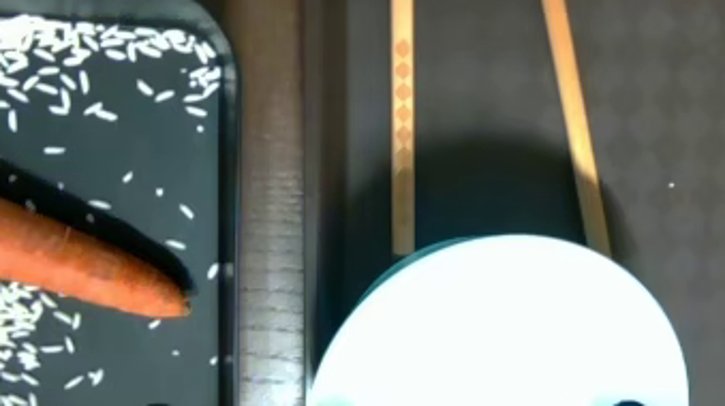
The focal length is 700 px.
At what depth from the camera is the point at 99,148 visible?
23.0cm

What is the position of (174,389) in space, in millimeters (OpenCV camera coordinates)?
(-65, 65, 247)

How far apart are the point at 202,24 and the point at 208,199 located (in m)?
0.058

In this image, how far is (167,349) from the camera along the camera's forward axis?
0.800ft

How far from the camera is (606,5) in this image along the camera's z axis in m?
0.238

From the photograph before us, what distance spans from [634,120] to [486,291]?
0.082 meters

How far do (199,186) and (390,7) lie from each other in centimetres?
8.7

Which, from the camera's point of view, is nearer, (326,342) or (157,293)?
(157,293)

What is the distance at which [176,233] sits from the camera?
23.7 centimetres

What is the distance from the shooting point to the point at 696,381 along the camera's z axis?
0.267 meters

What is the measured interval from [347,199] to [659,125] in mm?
117

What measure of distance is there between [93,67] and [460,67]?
0.395ft

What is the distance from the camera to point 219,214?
0.238 metres

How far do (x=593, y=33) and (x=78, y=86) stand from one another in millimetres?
174

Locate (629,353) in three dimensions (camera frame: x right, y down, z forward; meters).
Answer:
(0.090, 0.051, 0.230)

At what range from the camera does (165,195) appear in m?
0.235

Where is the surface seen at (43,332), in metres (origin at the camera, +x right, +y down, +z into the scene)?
(-0.107, 0.044, 0.239)

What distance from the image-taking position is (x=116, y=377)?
24.4 centimetres

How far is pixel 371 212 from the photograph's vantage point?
0.794 ft
